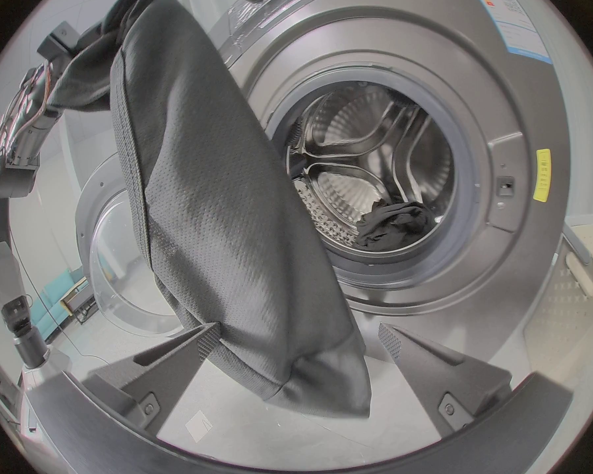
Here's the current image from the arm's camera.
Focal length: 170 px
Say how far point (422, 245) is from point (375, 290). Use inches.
About 4.4 inches

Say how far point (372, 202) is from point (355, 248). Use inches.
About 7.6 inches

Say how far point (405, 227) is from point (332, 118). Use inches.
About 14.6 inches

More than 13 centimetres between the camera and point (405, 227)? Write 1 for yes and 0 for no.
1

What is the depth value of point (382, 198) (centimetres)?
About 45.0 centimetres

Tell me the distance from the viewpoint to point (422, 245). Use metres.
About 0.246 metres

